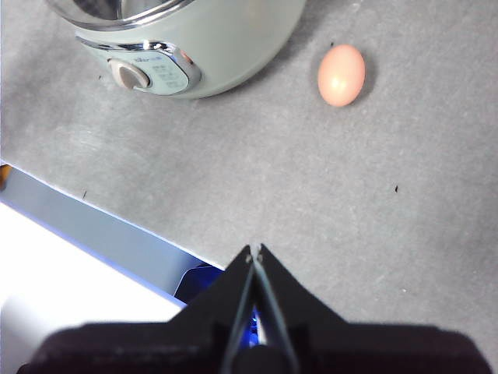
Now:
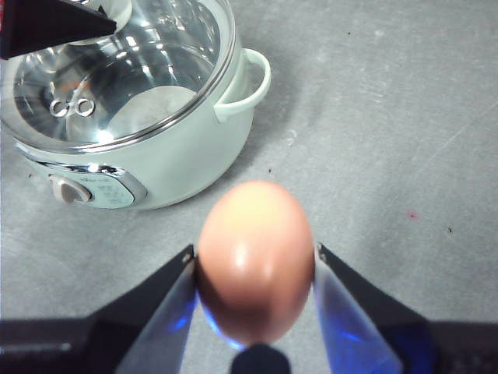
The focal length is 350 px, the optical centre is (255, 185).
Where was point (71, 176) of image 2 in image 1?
[126, 57]
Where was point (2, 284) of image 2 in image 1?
[89, 175]
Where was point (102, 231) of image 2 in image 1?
[167, 123]
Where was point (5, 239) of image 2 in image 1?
[87, 136]
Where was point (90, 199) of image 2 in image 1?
[149, 85]
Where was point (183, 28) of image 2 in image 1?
out of view
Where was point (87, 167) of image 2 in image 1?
[140, 45]
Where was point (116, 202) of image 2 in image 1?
[172, 86]
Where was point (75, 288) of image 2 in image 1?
[150, 175]
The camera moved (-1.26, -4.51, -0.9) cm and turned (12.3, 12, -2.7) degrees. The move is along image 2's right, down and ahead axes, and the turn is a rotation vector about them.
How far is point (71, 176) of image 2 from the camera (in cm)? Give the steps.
Same point in image 1: (126, 57)
Lens distortion: small
With the camera's turn undone = (126, 57) rotated by (-12.3, -12, 2.7) degrees = (50, 121)
Shift in y = 121 - 176 = -55 px
Pixels from centre = 121 - 185 = -64 px
Depth = (focal length · move down - pixels from centre · move ahead) / shift = (350 · (-4.51) - (-64) · (-0.9)) / (-55) = (-1578.5 - 57.6) / (-55) = -1636.1 / (-55) = 29.7 cm
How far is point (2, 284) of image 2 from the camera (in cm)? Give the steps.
Same point in image 1: (89, 175)
Lens distortion: small
With the camera's turn undone = (89, 175) rotated by (-12.3, -12, 2.7) degrees = (-17, 244)
Shift in y = 244 - 284 = -40 px
Pixels from centre = 244 - 185 = 59 px
Depth = (focal length · move down - pixels from centre · move ahead) / shift = (350 · (-4.51) - 59 · (-0.9)) / (-40) = (-1578.5 - (-53.1)) / (-40) = -1525.4 / (-40) = 38.1 cm
